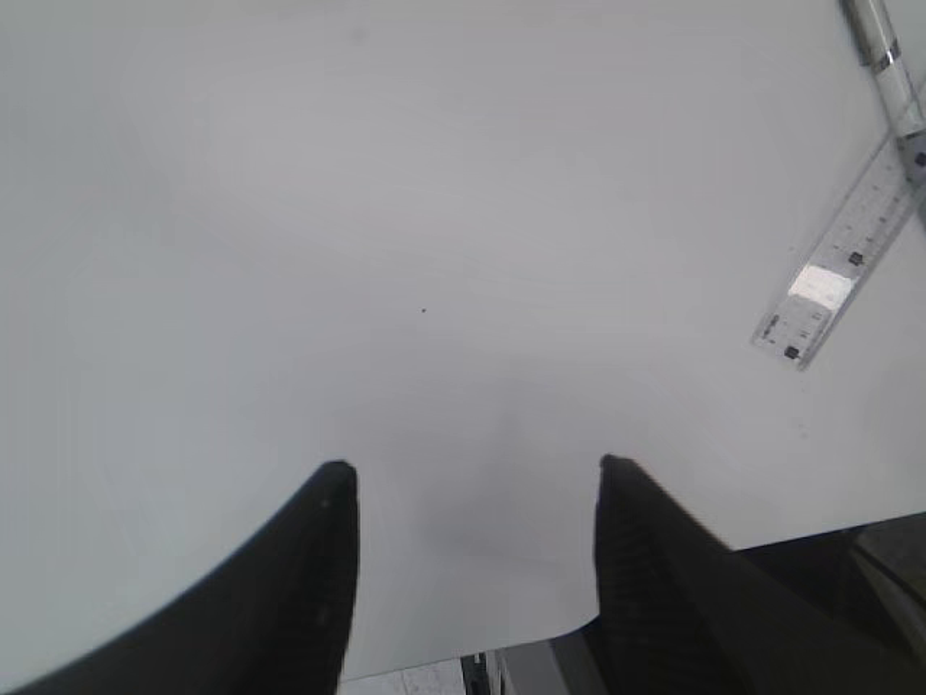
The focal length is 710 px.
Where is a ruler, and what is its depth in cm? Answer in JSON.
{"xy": [883, 201], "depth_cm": 32.5}
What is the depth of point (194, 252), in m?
0.311
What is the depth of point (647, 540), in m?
0.091
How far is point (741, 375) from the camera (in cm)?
33.0
